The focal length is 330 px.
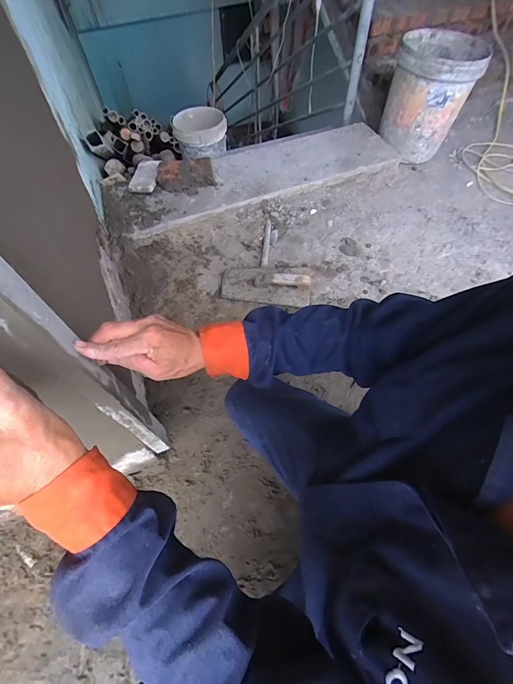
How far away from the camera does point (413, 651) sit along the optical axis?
189 millimetres

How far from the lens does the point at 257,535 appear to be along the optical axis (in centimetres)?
73.4

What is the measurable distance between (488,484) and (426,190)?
1390mm

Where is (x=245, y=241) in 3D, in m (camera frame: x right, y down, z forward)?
(-0.040, -0.360, 1.190)

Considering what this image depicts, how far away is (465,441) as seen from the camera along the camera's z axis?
23.2 cm

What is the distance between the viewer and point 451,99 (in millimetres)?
1135

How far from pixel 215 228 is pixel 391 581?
46.09 inches

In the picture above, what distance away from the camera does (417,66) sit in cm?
108.7

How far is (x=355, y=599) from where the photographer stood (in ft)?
0.807

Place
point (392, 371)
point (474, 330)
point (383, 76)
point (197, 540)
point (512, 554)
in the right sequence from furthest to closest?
point (383, 76) → point (197, 540) → point (392, 371) → point (474, 330) → point (512, 554)

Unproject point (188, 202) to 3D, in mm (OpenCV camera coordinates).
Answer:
(-249, -512, 1222)

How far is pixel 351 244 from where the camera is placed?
1.157 meters

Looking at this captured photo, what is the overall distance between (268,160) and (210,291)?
0.657 metres

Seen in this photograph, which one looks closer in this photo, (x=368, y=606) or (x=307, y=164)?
(x=368, y=606)

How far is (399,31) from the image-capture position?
143.0 cm

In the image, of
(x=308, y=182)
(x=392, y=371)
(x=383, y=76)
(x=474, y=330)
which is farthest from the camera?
(x=383, y=76)

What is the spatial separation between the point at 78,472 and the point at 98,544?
0.051 metres

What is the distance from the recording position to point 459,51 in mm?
1182

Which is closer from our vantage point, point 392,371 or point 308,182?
point 392,371

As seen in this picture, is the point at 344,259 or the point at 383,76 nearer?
the point at 344,259

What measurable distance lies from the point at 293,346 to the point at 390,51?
171.1 centimetres

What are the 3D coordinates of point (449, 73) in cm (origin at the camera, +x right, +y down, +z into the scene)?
(61.9, -85.9, 106.2)

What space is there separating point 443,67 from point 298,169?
1.762 ft
